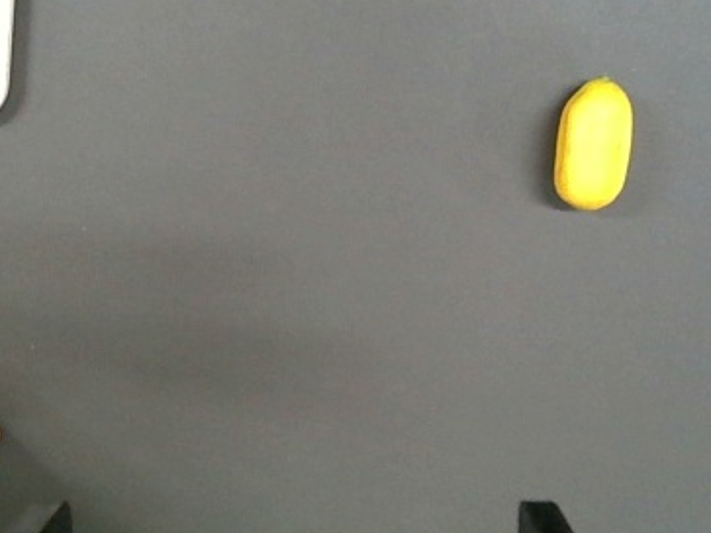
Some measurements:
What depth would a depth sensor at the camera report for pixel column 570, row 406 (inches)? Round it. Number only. 23
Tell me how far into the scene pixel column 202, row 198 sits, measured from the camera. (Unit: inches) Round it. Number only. 22
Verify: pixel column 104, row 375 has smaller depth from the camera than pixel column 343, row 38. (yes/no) no
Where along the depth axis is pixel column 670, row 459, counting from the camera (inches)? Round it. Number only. 23
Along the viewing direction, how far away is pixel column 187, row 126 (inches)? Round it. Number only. 22
